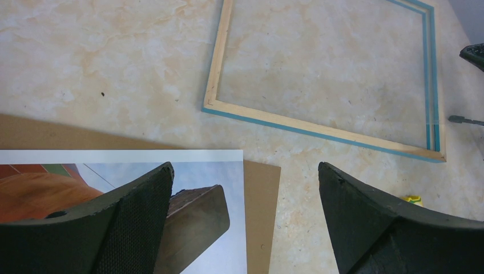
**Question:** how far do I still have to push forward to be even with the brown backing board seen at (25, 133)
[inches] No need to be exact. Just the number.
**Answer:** 4

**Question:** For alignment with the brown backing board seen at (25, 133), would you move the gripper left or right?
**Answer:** left

